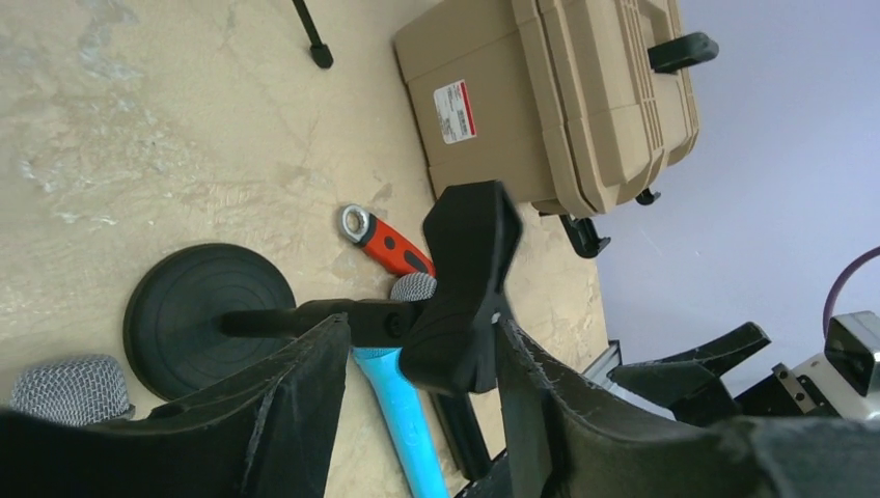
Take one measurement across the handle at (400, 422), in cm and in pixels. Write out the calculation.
Physical size ≈ 3.3 cm
Edges: (388, 428), (423, 413)
Size in pixels = sqrt((423 - 388)^2 + (428 - 413)^2) = 38 px
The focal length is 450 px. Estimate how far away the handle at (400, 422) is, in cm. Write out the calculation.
Distance from the camera = focal length * physical size / size in pixels = 450 * 3.3 / 38 = 39.1 cm
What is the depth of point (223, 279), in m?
0.294
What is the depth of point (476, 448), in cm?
46.0
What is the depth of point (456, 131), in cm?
44.9
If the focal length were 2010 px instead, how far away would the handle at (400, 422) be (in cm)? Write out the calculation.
Distance from the camera = focal length * physical size / size in pixels = 2010 * 3.3 / 38 = 174.6 cm
